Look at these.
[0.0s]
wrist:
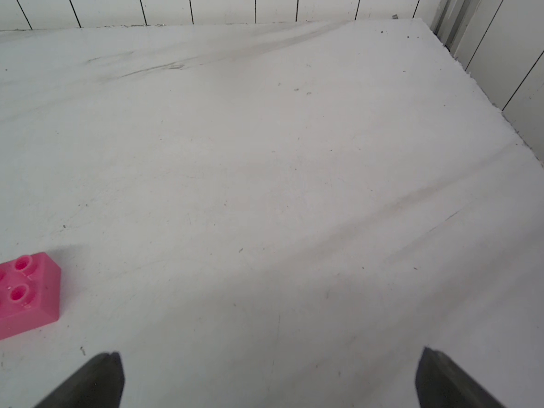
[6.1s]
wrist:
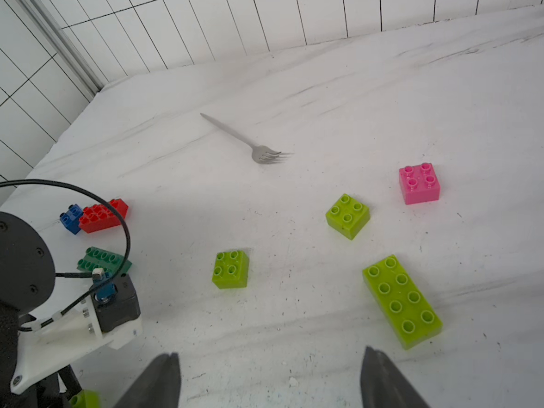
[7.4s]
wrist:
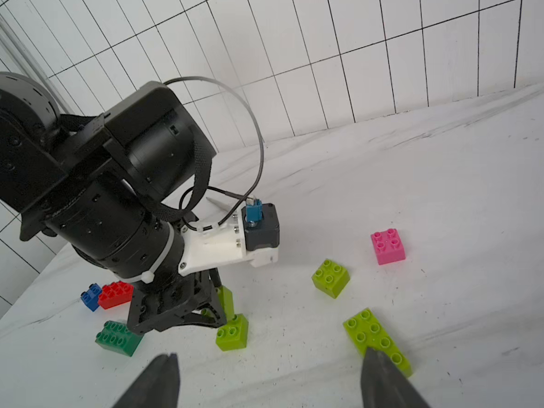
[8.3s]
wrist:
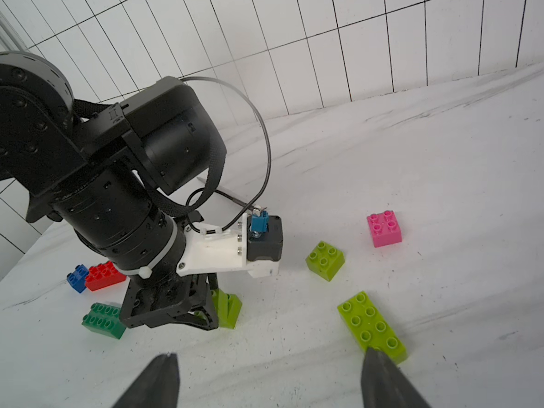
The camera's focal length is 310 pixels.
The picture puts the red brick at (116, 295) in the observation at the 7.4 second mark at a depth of 50.0 cm.
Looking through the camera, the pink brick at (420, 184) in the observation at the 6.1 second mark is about 31.2 cm away.
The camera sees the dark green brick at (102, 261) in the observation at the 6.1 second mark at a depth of 39.1 cm.
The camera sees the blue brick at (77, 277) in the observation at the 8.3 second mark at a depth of 50.1 cm.
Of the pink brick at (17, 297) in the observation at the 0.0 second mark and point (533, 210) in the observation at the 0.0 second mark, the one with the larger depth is point (533, 210) in the observation at the 0.0 second mark.
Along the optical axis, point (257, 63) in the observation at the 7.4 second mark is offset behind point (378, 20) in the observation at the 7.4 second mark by 10.0 cm.
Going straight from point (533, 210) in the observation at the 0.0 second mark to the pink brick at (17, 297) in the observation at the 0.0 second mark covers 32.8 cm.
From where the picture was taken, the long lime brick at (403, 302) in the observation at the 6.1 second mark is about 25.6 cm away.
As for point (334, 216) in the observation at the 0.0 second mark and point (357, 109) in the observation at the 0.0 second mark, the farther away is point (357, 109) in the observation at the 0.0 second mark.
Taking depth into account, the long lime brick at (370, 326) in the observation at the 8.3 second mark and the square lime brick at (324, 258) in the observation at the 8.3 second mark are 8.9 cm apart.
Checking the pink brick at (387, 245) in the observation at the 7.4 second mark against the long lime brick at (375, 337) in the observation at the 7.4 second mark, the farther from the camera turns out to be the pink brick.
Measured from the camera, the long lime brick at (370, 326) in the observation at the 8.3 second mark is 29.7 cm away.
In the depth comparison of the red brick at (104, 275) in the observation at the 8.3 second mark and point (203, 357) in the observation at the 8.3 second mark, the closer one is point (203, 357) in the observation at the 8.3 second mark.
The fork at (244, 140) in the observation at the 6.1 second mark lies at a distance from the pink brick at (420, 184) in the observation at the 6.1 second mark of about 25.8 cm.
